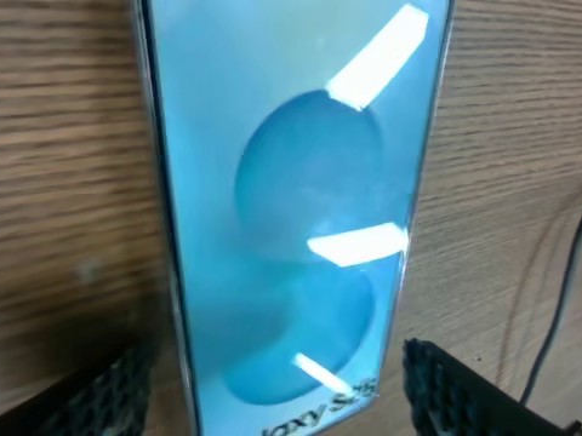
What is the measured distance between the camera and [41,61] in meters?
0.063

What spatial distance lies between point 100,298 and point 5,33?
5.3cm

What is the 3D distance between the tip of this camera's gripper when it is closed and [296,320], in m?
0.016

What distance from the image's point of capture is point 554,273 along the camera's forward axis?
0.222 meters

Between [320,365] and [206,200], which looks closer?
[206,200]

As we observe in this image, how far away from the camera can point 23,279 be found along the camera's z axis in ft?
0.248

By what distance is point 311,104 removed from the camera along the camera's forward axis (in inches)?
3.29

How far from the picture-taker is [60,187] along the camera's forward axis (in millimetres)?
72

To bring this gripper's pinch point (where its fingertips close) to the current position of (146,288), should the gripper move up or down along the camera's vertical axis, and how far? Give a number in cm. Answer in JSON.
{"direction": "up", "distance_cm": 1.8}

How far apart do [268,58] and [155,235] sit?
1.75 inches

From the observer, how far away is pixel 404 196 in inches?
4.44

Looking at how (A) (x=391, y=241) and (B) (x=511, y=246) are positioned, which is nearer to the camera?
(A) (x=391, y=241)

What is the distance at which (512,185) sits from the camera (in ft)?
0.519

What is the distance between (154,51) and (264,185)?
0.034m

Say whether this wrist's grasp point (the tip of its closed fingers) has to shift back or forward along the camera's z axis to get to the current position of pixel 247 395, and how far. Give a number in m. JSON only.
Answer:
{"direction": "forward", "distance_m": 0.018}

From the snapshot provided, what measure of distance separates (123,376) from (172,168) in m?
0.048

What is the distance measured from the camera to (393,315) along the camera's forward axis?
150mm

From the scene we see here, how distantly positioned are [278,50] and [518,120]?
0.107 m

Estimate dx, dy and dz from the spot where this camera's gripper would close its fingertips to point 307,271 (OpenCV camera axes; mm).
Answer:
(7, -20, 8)

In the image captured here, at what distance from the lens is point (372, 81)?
0.295ft

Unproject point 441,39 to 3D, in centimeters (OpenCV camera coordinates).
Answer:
(3.8, -4.5, 9.9)

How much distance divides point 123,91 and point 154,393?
0.079 m

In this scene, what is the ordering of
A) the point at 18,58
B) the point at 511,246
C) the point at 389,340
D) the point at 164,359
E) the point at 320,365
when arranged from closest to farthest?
the point at 18,58
the point at 164,359
the point at 320,365
the point at 389,340
the point at 511,246

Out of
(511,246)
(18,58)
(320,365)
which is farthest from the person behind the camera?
(511,246)

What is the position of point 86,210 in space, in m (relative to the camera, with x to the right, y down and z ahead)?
(-0.040, -0.002, 0.077)

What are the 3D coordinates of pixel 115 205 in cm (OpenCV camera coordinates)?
(-3.6, -0.3, 7.9)
